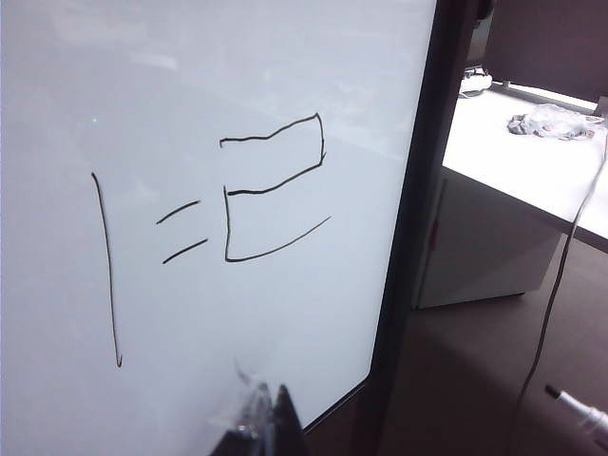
Fingertips: closer than 10 inches to the whiteboard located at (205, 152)?
a) No
b) Yes
Answer: b) Yes
